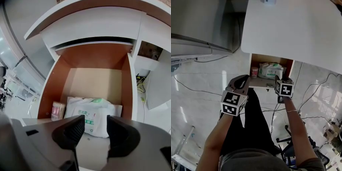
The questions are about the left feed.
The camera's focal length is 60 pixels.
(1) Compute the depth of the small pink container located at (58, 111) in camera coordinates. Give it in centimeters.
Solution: Maybe 20.0 cm.
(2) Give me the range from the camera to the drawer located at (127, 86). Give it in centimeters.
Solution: Its depth is about 13.5 cm.
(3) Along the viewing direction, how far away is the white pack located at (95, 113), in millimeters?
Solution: The white pack located at (95, 113) sits about 162 mm away.
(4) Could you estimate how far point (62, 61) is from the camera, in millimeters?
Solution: It's 258 mm away.
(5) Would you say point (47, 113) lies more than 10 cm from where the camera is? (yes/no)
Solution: Yes
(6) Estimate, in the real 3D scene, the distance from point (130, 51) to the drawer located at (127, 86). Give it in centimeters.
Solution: About 11.7 cm apart.
